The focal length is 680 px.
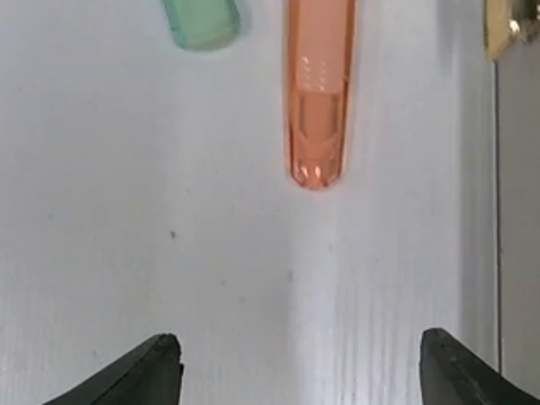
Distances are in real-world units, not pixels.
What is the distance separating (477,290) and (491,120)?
0.071 m

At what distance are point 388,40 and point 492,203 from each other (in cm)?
7.9

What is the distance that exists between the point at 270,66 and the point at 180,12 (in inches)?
1.55

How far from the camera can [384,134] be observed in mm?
276

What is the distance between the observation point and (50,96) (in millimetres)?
271

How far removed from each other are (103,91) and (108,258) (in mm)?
64

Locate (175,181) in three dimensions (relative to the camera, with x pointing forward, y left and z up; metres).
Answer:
(0.269, 0.036, 0.008)

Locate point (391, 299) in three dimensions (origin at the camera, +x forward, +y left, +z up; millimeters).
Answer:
(267, -49, -39)

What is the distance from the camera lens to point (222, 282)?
0.264 metres

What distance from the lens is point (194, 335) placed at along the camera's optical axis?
261 mm

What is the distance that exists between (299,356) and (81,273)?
0.291 feet

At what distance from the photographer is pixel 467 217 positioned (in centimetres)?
27.3

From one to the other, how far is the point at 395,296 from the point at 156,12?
0.479ft

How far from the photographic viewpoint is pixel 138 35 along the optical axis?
0.276m

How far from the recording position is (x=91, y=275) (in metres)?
0.262

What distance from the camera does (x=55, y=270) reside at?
261mm

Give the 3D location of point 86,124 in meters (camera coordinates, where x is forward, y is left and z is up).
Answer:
(0.270, 0.070, 0.029)

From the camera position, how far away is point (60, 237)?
0.263m
